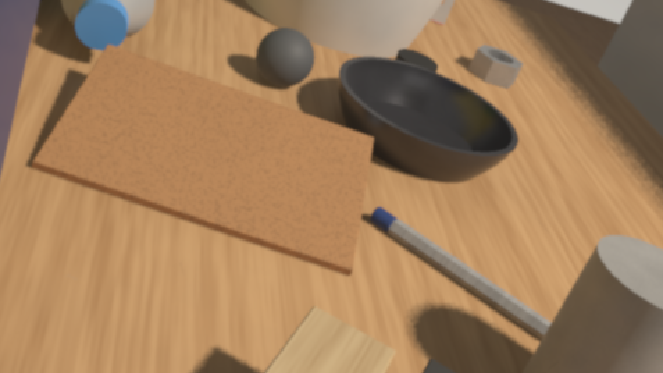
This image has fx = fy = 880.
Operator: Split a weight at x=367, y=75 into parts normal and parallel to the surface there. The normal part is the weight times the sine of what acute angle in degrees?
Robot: 24
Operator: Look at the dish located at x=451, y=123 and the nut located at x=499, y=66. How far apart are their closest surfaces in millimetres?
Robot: 123
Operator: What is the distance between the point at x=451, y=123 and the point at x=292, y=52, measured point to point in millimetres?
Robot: 133
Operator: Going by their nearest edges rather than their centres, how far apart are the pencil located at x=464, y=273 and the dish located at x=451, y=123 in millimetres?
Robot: 60
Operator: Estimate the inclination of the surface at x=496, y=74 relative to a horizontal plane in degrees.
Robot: 90
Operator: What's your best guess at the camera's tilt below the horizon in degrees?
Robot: 28
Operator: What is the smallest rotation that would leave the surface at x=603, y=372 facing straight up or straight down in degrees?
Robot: 90
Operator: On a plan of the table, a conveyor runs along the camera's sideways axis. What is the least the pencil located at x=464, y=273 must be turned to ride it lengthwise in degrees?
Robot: 35
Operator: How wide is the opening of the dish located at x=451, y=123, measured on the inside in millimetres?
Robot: 119
